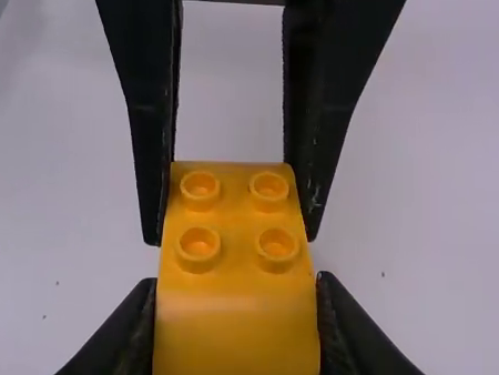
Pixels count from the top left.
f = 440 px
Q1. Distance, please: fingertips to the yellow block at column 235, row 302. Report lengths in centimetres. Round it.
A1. 1 cm

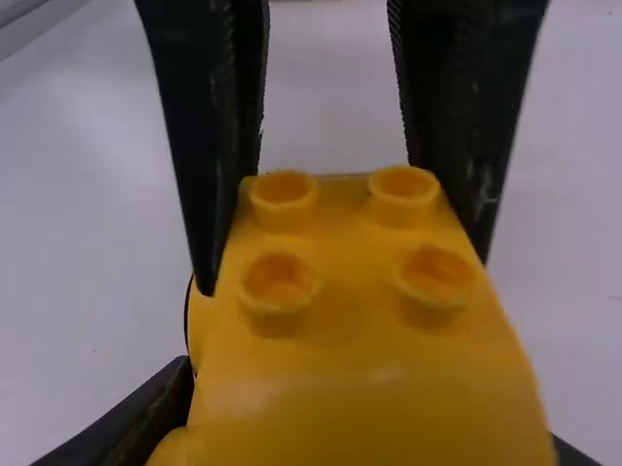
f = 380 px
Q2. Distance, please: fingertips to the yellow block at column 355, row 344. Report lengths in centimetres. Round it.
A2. 5 cm

